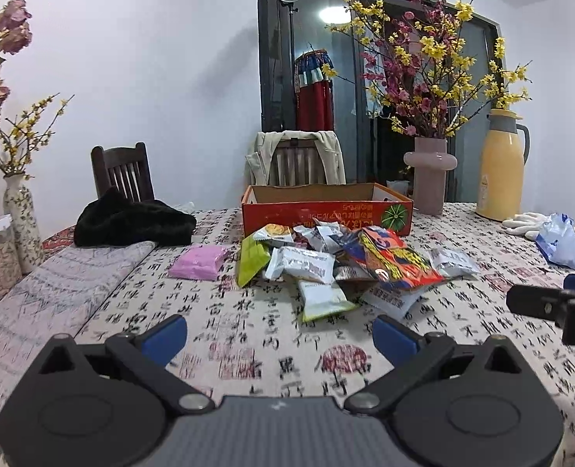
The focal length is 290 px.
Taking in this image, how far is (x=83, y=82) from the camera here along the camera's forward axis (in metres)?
0.69

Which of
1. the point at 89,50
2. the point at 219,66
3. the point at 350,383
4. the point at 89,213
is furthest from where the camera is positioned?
the point at 219,66

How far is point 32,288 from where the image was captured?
11.96 inches

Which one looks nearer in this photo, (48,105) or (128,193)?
(48,105)

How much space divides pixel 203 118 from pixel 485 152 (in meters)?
1.70

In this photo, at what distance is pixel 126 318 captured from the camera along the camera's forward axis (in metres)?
0.29

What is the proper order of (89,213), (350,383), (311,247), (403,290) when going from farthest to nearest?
(89,213) > (311,247) > (403,290) > (350,383)

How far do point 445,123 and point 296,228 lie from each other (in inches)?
20.85

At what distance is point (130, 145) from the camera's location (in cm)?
109.9

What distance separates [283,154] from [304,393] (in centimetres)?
140.5

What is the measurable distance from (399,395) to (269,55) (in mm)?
2251

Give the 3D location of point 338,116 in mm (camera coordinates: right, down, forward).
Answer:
(405, -932, 2165)

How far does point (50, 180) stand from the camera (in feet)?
1.92

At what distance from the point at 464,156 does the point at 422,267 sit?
8.341 ft

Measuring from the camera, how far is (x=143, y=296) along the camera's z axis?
337mm

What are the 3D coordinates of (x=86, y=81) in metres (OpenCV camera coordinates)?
(-0.666, -0.519, 0.704)

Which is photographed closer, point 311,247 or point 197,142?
point 311,247

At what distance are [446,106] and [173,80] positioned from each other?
164.6 cm

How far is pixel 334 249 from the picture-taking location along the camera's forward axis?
398 millimetres

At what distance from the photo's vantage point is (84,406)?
0.147 feet

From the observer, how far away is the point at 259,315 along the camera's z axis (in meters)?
0.30

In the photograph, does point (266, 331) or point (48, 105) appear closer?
point (266, 331)

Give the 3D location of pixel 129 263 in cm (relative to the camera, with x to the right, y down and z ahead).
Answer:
(-24.3, 4.5, 40.0)
